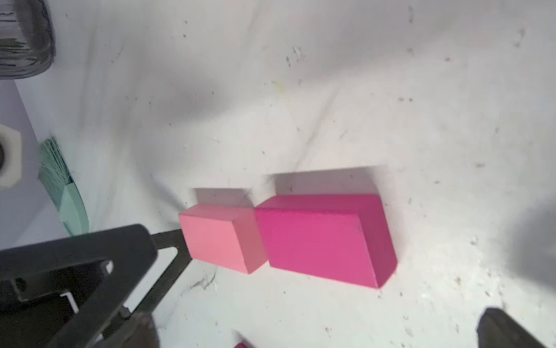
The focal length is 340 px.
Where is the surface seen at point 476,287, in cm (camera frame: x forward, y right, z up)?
(11.2, 6.6, -3.5)

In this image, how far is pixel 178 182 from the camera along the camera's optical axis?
24.5 cm

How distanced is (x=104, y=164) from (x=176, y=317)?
0.490ft

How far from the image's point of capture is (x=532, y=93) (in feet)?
0.265

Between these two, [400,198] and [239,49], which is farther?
[239,49]

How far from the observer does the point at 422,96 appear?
102 mm

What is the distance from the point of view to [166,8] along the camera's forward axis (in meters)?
0.186

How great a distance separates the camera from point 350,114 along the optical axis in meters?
0.124

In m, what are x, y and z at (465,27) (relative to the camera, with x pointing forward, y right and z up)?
(0.086, 0.052, 0.037)

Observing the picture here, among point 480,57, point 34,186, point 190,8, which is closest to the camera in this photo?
point 480,57

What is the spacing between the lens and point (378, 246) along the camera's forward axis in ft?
0.409

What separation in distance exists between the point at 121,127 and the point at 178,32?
0.128 metres

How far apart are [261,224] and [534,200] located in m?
0.107

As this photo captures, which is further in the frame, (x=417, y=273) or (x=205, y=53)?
(x=205, y=53)

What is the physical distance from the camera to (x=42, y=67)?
0.357 metres

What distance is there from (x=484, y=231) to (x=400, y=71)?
53mm

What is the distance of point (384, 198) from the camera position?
126 mm

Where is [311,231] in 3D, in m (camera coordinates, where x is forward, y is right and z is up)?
(0.138, 0.014, -0.020)

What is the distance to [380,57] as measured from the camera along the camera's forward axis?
0.351ft

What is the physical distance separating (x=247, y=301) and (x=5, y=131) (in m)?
0.162

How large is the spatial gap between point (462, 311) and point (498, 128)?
0.209 ft

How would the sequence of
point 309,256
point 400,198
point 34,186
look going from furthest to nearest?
1. point 34,186
2. point 309,256
3. point 400,198

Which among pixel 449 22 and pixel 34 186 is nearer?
pixel 449 22
